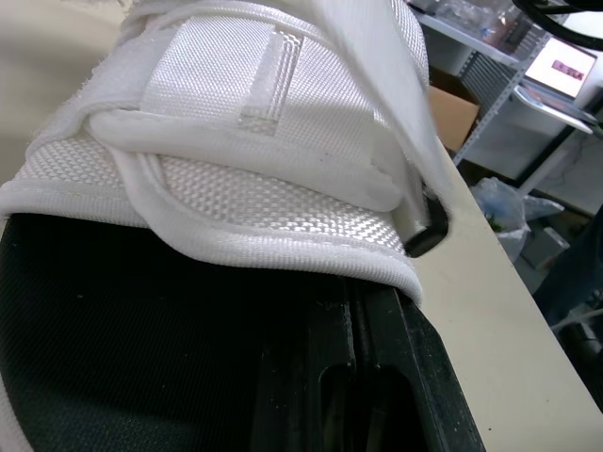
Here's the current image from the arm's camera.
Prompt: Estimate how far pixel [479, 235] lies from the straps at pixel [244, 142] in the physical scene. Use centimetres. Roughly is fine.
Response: 17 centimeters

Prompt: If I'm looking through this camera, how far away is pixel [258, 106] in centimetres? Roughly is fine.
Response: 7 centimeters

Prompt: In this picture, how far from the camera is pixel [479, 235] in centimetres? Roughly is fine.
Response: 20 centimeters

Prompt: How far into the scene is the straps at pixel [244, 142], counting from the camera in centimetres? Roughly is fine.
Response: 7 centimeters

